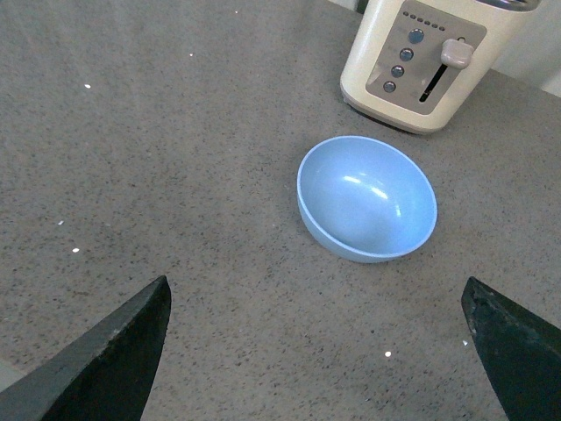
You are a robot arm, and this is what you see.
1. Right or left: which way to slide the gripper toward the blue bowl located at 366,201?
right
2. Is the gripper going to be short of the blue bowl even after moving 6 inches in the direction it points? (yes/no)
Yes.
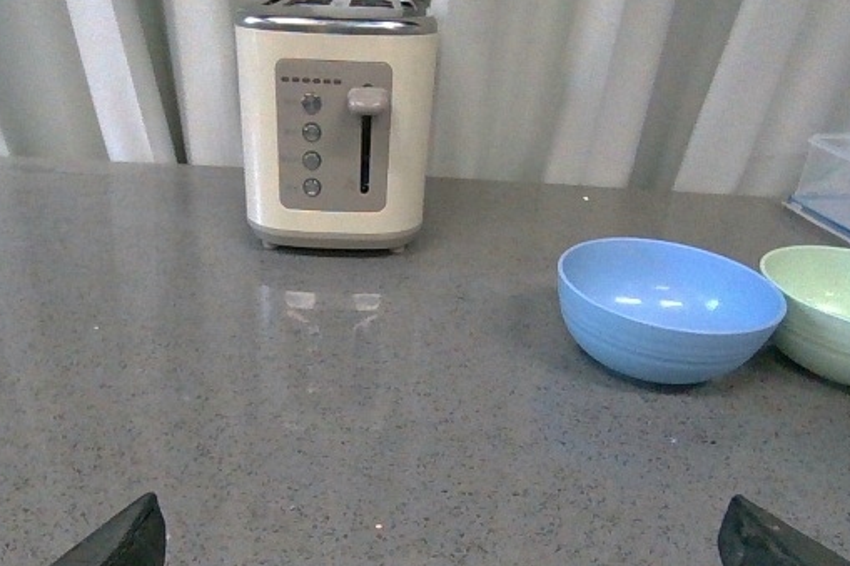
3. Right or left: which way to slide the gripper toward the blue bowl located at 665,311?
right
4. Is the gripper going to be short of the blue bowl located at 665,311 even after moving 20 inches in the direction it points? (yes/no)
No.
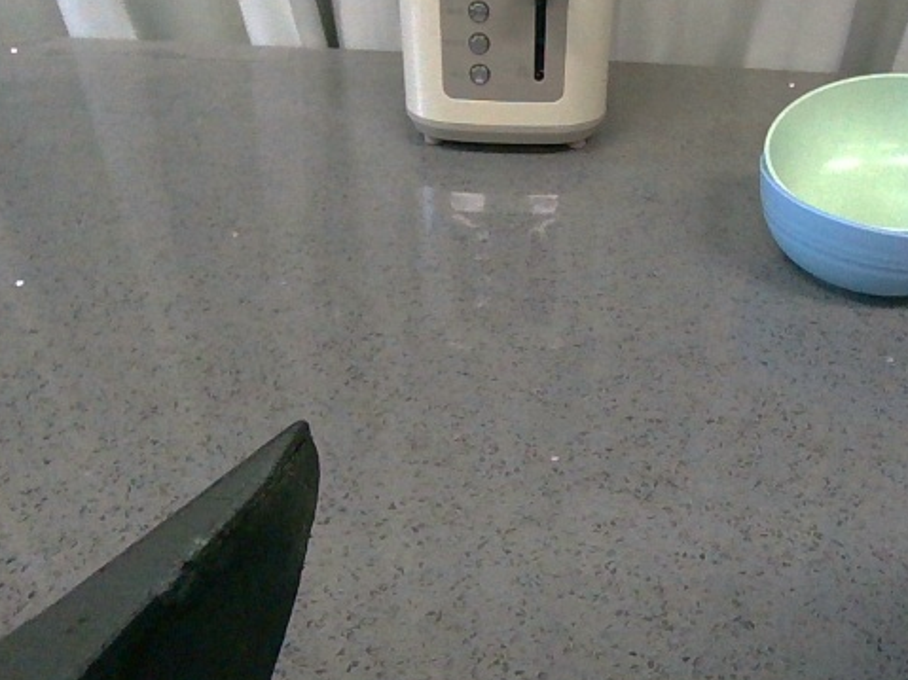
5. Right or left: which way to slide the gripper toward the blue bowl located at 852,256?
right
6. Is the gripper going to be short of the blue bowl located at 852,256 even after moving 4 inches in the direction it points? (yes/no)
Yes.
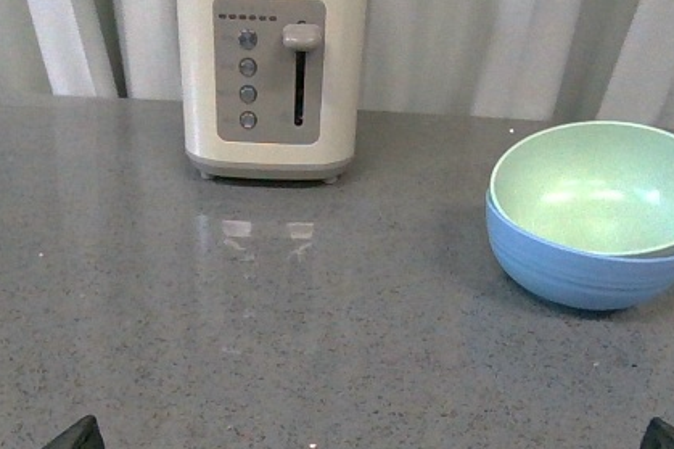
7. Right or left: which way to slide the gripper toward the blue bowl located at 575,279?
right
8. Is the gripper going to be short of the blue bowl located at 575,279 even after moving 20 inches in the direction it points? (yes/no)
No.
